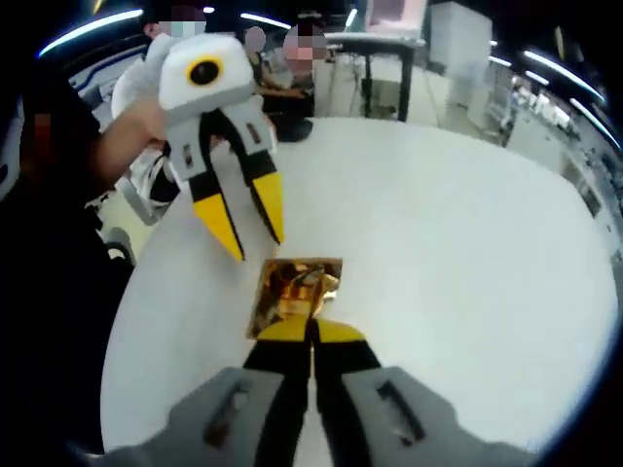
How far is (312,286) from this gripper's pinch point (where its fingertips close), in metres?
0.021

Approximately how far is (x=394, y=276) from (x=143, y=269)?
0.248 meters

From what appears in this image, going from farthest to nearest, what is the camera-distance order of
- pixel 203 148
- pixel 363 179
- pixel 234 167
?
pixel 234 167, pixel 363 179, pixel 203 148

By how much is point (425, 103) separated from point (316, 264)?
188.4 cm

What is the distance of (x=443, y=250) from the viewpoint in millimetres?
155

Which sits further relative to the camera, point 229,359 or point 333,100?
point 333,100

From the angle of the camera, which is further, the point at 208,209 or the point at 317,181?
the point at 317,181

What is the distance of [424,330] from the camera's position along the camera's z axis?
11.6 centimetres

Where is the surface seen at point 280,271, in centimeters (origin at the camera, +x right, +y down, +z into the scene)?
(-2.1, 2.9, 13.9)

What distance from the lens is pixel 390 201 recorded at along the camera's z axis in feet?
0.645

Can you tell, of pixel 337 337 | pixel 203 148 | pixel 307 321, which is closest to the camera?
pixel 337 337

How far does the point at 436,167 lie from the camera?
23.3 centimetres

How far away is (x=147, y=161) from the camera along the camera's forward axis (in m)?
0.557

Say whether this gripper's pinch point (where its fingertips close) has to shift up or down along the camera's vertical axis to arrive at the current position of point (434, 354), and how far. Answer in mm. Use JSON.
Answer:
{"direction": "down", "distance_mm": 31}

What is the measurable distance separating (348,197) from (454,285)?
0.436 ft

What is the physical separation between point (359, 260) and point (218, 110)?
0.553ft

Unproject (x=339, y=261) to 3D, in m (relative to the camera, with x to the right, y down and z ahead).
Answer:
(0.019, 0.021, 0.135)

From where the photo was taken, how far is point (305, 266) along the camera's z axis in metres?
0.137

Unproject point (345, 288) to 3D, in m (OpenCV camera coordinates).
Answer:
(0.025, 0.043, 0.145)

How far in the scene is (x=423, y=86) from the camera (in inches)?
46.82

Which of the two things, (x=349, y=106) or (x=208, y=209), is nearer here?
(x=208, y=209)

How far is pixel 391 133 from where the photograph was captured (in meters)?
0.297

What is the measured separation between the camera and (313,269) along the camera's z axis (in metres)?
0.135

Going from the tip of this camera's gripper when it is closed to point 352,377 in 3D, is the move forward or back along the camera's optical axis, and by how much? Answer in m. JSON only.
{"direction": "back", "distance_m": 0.074}

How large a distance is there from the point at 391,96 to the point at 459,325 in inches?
80.21

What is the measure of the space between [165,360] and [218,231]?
12.0cm

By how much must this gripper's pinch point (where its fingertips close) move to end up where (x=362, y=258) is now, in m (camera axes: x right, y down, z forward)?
(0.030, -0.033, 0.032)
